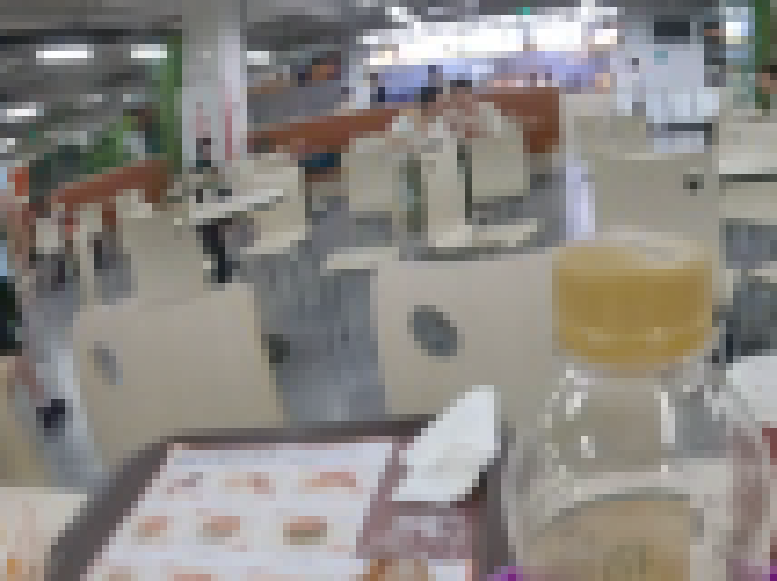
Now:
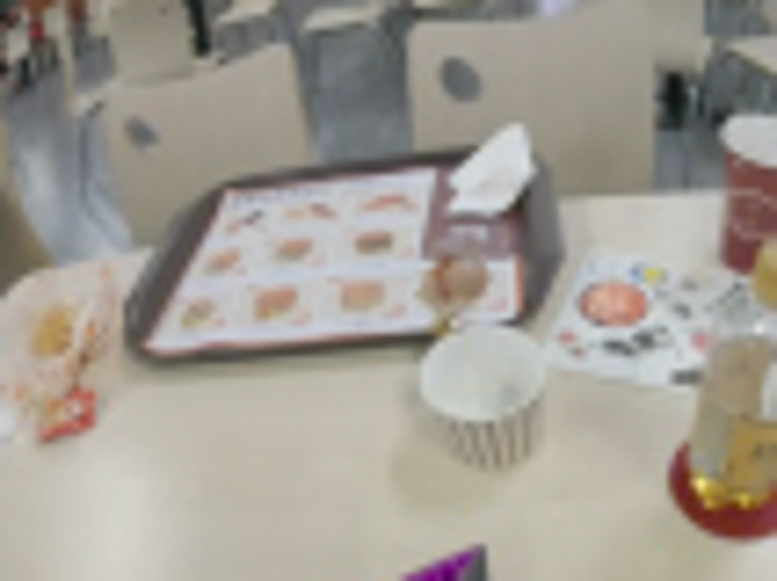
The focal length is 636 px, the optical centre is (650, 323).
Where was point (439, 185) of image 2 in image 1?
[391, 462]
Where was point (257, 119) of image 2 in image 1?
[222, 363]
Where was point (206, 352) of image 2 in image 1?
out of view
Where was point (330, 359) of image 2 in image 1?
out of view
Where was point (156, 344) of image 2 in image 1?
out of view
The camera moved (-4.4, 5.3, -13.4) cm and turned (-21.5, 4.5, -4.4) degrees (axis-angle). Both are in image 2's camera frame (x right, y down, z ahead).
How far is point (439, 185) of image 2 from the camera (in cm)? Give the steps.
In image 1: (391, 462)
Lens distortion: too large to triangulate
Depth by eye ≈ 63.5 cm
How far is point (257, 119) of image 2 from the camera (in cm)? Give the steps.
In image 1: (222, 363)
Lens distortion: too large to triangulate
Depth by eye ≈ 72.3 cm
